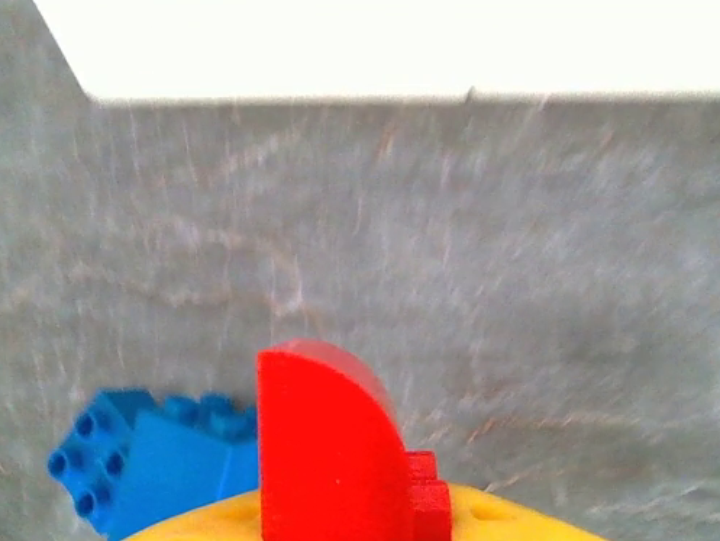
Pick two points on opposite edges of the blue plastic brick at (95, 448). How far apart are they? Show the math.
Real size ~ 3.5 cm
Edges: (74, 504), (118, 391)
Apparent size = sqrt((118 - 74)**2 + (504 - 391)**2) = 121 px
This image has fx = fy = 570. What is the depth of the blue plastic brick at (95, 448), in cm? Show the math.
Depth = focal length * real size / apparent size = 570 * 3.5 / 121 = 16.5 cm
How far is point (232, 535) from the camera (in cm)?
7.2
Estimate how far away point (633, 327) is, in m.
0.14
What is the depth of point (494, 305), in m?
0.15
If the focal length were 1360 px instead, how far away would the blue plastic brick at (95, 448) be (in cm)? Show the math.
Depth = focal length * real size / apparent size = 1360 * 3.5 / 121 = 39.3 cm
